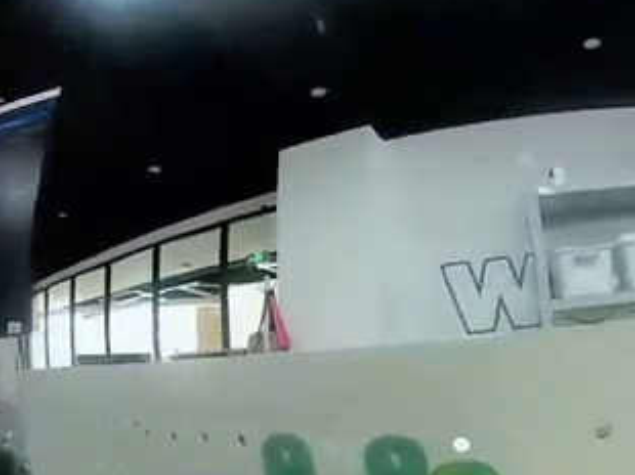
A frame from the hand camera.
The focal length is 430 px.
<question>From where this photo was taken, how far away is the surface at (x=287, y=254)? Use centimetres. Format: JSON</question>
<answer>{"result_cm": 297.5}</answer>
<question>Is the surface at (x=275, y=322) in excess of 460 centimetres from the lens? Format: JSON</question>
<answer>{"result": false}</answer>
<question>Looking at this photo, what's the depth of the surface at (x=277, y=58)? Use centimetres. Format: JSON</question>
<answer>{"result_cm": 242.5}</answer>
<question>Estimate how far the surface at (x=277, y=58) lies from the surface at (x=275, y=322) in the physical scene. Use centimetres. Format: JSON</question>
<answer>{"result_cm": 161.7}</answer>
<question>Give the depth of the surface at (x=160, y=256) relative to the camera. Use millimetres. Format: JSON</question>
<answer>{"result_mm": 4775}</answer>
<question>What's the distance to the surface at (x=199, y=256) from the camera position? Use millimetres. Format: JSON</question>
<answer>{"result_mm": 4447}</answer>
